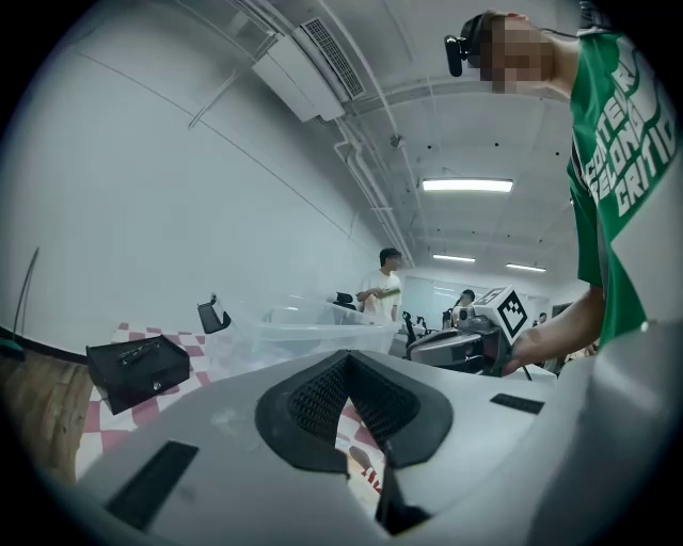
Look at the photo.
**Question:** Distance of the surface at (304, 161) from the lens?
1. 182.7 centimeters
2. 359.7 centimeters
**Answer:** 1. 182.7 centimeters

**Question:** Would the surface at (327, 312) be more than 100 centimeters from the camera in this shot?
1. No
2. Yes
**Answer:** 1. No

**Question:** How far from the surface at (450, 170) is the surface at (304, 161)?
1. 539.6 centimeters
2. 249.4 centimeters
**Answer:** 2. 249.4 centimeters

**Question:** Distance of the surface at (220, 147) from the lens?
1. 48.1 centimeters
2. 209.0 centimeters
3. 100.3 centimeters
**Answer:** 3. 100.3 centimeters

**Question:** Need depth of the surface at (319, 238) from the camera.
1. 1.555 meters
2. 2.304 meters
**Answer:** 2. 2.304 meters

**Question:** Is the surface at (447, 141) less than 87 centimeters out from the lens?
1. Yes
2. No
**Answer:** 2. No

